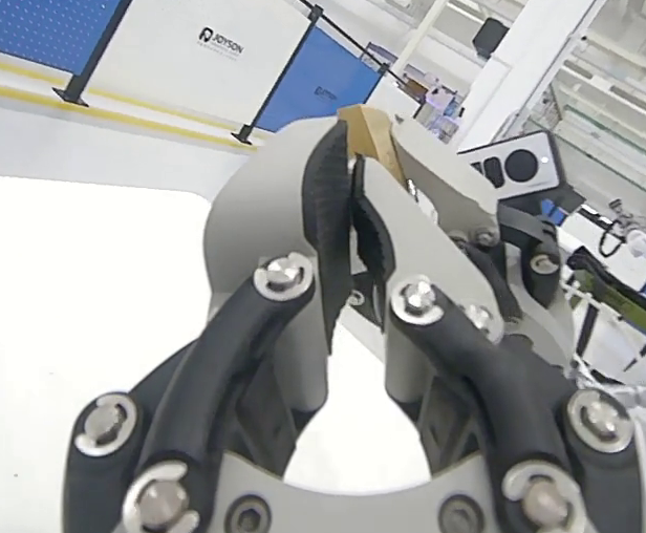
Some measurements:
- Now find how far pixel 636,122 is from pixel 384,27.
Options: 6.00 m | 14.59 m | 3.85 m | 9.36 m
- 3.85 m
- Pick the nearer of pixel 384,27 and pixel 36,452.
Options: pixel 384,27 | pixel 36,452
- pixel 36,452
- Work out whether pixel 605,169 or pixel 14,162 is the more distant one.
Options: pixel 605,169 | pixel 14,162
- pixel 605,169
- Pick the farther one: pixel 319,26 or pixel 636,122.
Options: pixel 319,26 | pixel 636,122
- pixel 636,122
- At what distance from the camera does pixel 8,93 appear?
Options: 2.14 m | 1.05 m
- 2.14 m
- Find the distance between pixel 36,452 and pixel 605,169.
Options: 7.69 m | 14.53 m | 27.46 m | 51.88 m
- 7.69 m
